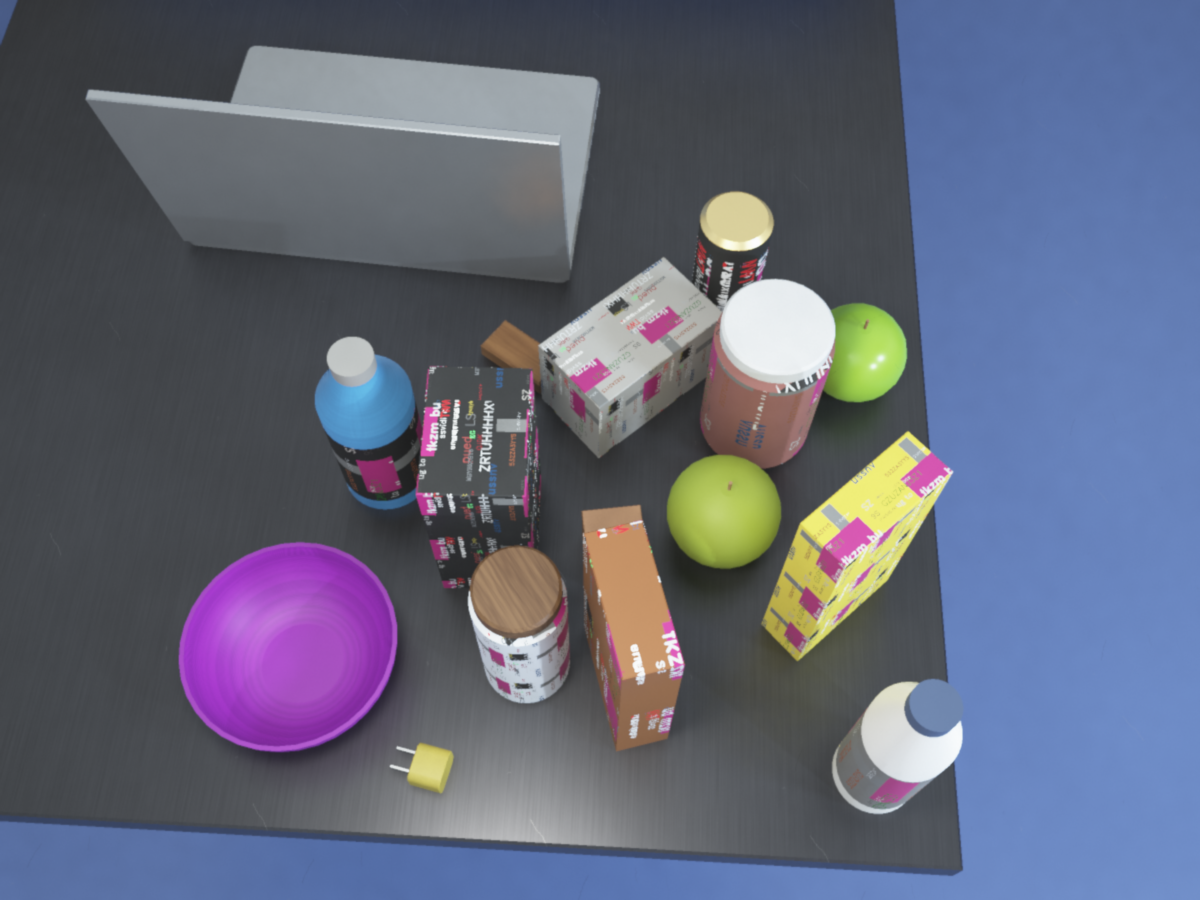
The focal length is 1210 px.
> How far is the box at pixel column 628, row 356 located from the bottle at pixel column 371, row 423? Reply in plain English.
The distance of the box at pixel column 628, row 356 from the bottle at pixel column 371, row 423 is about 19.5 centimetres.
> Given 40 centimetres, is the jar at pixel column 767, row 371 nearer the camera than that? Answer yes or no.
no
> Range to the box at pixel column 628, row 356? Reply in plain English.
The estimated depth of the box at pixel column 628, row 356 from the camera is 88.2 centimetres.
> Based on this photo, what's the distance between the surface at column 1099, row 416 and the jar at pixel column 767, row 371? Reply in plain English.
In the real scene, the surface at column 1099, row 416 and the jar at pixel column 767, row 371 are separated by 113.0 centimetres, point to point.
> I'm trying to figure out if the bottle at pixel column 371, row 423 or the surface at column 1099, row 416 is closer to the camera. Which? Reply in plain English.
For the bottle at pixel column 371, row 423 versus the surface at column 1099, row 416, closer to the camera is the bottle at pixel column 371, row 423.
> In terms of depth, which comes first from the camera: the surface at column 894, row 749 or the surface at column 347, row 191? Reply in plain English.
Depth-wise, of the surface at column 894, row 749 and the surface at column 347, row 191, the nearer is the surface at column 894, row 749.
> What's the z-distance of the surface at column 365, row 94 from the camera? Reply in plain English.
Along the camera's viewing axis, the surface at column 365, row 94 is 108.5 centimetres out.
